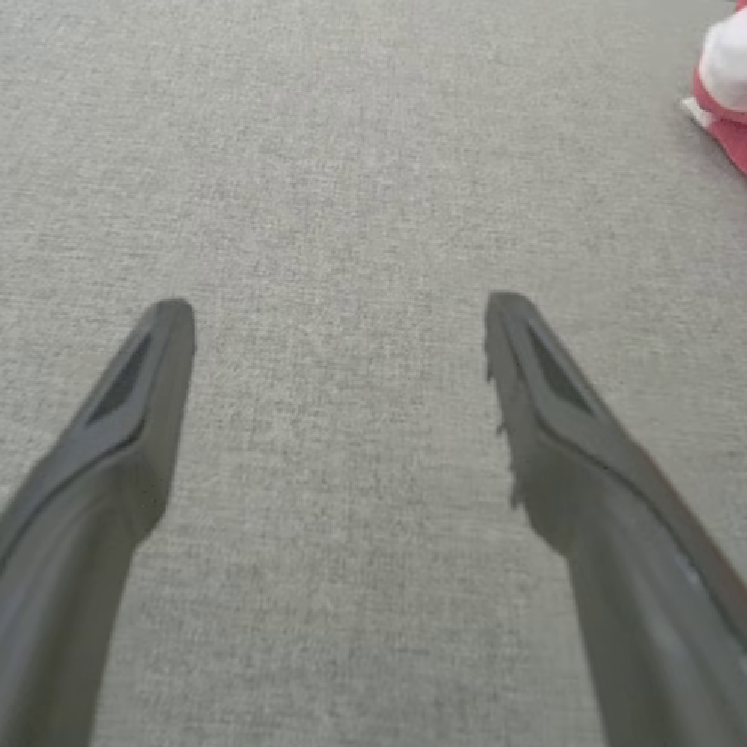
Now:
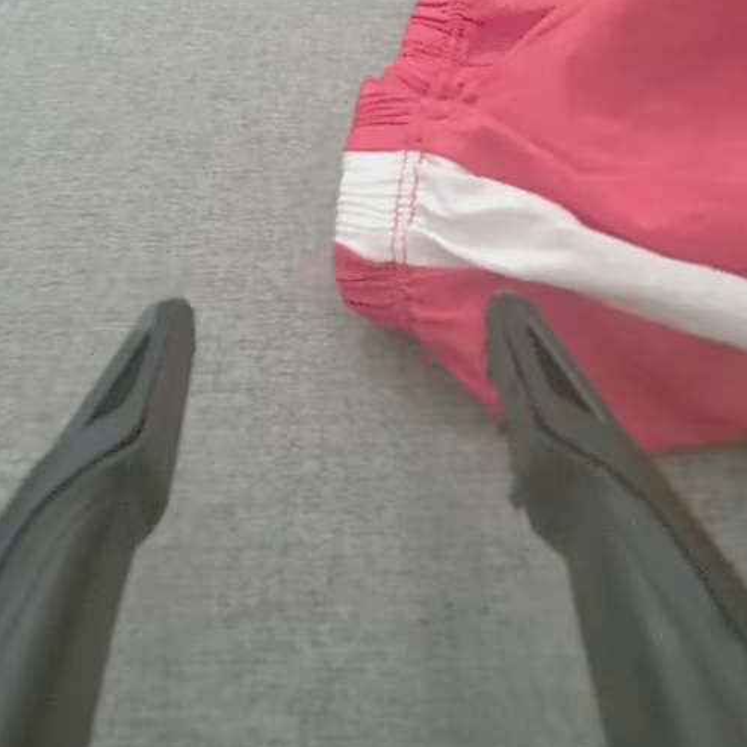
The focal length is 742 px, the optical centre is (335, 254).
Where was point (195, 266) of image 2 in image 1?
[239, 321]
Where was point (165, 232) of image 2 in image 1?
[211, 282]
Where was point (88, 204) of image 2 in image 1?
[137, 244]
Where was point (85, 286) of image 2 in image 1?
[130, 327]
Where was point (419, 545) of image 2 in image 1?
[438, 626]
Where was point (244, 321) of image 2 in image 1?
[283, 382]
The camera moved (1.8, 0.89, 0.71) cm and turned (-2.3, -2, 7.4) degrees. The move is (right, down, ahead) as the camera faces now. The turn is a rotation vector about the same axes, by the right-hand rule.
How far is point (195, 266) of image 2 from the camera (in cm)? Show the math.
Same point in image 1: (239, 321)
Lens distortion: small
Corrected for the turn = (239, 321) rotated by (2.3, 2, -7.4) degrees = (273, 301)
Parallax in x = 273 - 195 = 78 px
Pixels from centre = 273 - 335 = -62 px
Depth = (focal length * move right - pixels from centre * move ahead) / parallax = (742 * 1.8 - (-62) * 0.71) / 78 = (1335.6 - (-44.02)) / 78 = 1379.62 / 78 = 17.7 cm
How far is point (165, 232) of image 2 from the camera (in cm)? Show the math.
Same point in image 1: (211, 282)
Lens distortion: small
Corrected for the turn = (211, 282) rotated by (2.3, 2, -7.4) degrees = (240, 266)
Parallax in x = 240 - 165 = 75 px
Pixels from centre = 240 - 335 = -95 px
Depth = (focal length * move right - pixels from centre * move ahead) / parallax = (742 * 1.8 - (-95) * 0.71) / 75 = (1335.6 - (-67.45)) / 75 = 1403.05 / 75 = 18.7 cm
